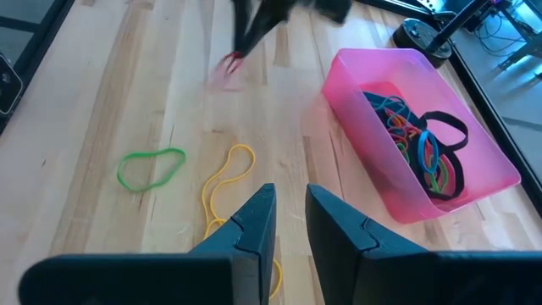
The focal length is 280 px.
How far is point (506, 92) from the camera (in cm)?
258.6
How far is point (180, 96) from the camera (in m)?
0.348
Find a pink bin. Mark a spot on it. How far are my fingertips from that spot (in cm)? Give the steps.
Where the fingertips would meet: at (297, 198), depth ≈ 10.9 cm
Pink bin: at (386, 72), depth ≈ 48.2 cm
Ahead = object depth - fingertip depth = 48.2 - 10.9 = 37.3 cm
Right of the fingertips ≈ 19.3 cm
Down from the fingertips ≈ -15.7 cm
Distance = √(ahead² + right² + down²) = √(37.3² + 19.3² + (-15.7)²) = 44.8 cm
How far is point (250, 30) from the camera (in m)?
0.303
